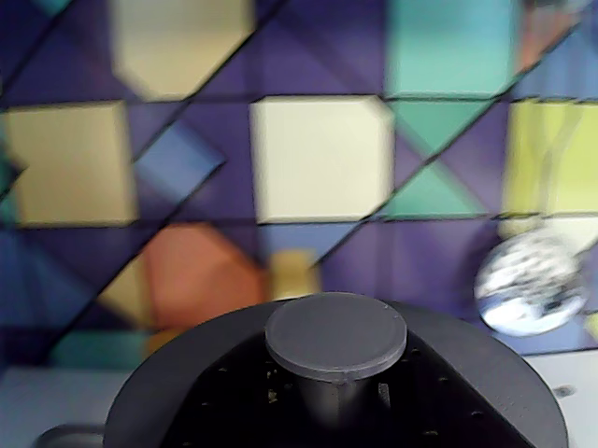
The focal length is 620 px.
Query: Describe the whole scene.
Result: A dark gray, rounded object with a flat round knob on top fills the lower part of the view. Behind it is a blurry wall with a pattern of purple, cream, teal, orange and yellow shapes. A shiny round metal object hangs on the right, above a pale surface.
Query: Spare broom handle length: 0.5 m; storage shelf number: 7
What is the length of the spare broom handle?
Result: 0.5 m
Query: camera to pixel (x=56, y=357) distance pls
Use meters. Round it. Return JSON.
Result: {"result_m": 0.33}
Query: quick q: pixel (x=107, y=182) under 0.13 meters from the cam? Return JSON.
Result: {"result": false}
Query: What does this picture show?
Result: A close view of a dark round object with a flat-topped knob, in front of a colorful geometric patterned wall.
Query: Tell me the distance from the camera to the point at (x=530, y=285). Use meters. Round it. Return JSON.
Result: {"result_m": 0.31}
Query: Estimate depth: pixel (x=487, y=222). Use meters. Round it. Return JSON.
Result: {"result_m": 0.31}
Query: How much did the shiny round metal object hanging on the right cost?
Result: The photo can't tell me that.
